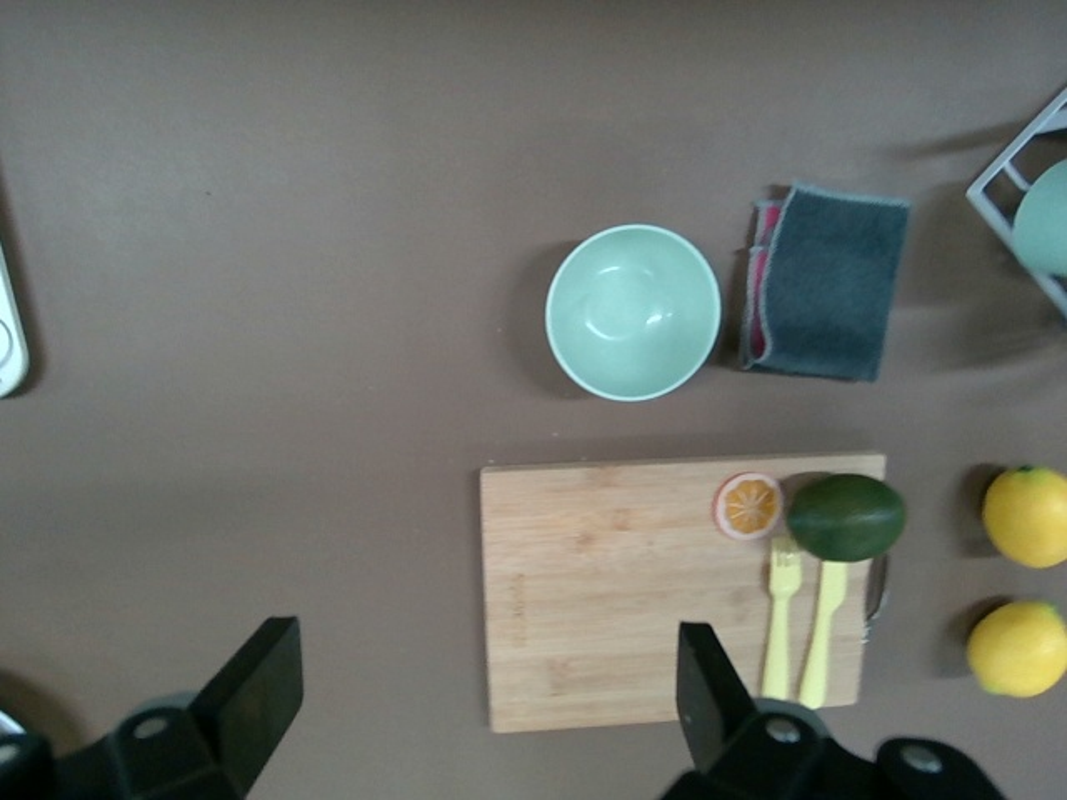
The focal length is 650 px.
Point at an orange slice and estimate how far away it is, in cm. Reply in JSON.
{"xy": [746, 507], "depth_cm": 51.8}
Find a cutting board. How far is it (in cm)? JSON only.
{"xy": [602, 554], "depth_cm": 52.3}
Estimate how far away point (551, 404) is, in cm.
50.6
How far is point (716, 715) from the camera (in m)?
0.116
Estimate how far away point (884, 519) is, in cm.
46.9
